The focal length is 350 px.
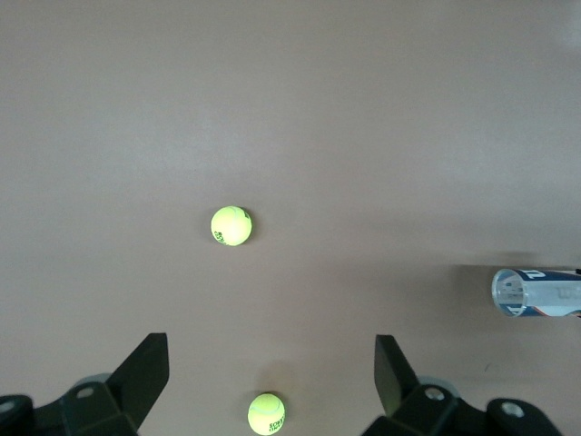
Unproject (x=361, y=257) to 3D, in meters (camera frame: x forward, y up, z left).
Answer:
(0.639, -0.065, -0.124)

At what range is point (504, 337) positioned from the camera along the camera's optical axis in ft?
2.144

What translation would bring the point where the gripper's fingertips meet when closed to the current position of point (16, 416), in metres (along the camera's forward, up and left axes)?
(-0.069, 0.010, 0.065)

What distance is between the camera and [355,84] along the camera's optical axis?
60.1 centimetres

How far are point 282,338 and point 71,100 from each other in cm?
57.3

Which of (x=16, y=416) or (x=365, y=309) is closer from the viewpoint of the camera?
(x=16, y=416)

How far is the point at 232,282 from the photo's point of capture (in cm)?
65.1

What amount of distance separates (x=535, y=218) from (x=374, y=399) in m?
0.448

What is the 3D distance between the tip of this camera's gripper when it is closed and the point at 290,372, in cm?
55.6

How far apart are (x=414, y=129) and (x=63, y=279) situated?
0.699 metres

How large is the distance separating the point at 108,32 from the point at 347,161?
0.467m

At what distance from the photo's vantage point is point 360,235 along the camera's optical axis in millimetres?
635

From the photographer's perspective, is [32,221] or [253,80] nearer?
[253,80]

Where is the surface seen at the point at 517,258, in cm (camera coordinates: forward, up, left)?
(63.4, -6.6, -40.8)

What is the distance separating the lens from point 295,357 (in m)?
0.668

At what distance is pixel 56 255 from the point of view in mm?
651

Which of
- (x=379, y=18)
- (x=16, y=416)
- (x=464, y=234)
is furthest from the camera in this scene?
(x=464, y=234)

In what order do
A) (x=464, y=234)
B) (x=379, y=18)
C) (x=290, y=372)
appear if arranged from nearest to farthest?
(x=379, y=18)
(x=464, y=234)
(x=290, y=372)

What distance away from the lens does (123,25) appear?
23.49 inches

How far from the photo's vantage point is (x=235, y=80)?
0.604 metres

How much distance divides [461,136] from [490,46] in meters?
0.154

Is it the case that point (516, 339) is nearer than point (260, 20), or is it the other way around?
point (260, 20)

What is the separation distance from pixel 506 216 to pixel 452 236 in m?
0.101

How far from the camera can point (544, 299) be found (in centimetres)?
56.8

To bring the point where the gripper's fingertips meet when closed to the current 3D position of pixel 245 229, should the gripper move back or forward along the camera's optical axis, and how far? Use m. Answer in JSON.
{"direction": "forward", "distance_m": 0.424}

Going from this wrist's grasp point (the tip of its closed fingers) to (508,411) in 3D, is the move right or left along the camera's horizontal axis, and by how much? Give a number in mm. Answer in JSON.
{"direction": "right", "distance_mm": 73}

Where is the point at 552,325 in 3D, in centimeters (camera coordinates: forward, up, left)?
(64.9, -19.3, -48.2)
